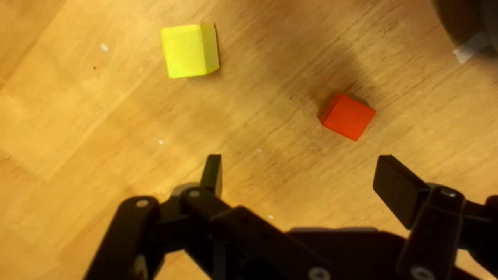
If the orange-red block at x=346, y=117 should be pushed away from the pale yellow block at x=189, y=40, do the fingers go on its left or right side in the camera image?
left
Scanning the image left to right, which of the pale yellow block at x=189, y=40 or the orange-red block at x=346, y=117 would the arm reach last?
the orange-red block
